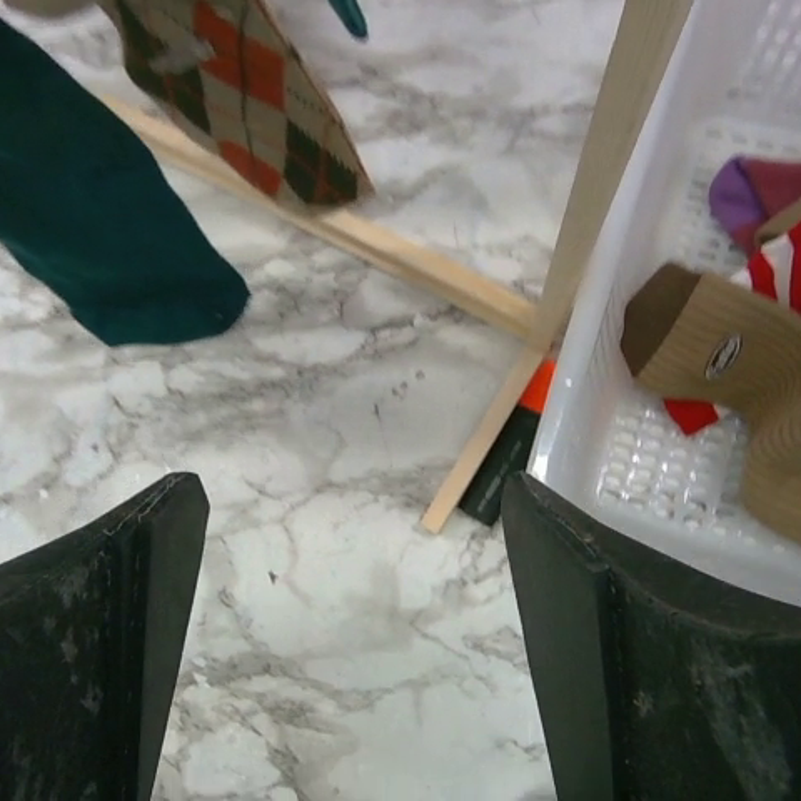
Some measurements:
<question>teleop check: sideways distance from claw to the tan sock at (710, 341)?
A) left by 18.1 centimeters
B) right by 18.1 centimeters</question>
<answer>B</answer>
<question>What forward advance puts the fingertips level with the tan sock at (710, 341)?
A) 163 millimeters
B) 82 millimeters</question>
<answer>A</answer>
